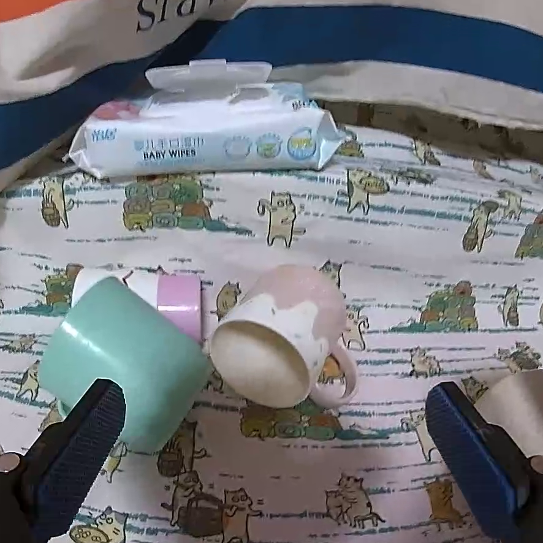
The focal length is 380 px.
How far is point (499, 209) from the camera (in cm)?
32.6
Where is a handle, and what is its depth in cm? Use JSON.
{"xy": [330, 402], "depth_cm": 28.3}
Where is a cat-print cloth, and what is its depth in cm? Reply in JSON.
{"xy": [323, 535], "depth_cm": 19.0}
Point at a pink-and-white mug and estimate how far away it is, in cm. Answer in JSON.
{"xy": [299, 333], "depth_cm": 24.7}
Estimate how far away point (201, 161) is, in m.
0.279
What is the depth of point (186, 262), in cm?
33.8
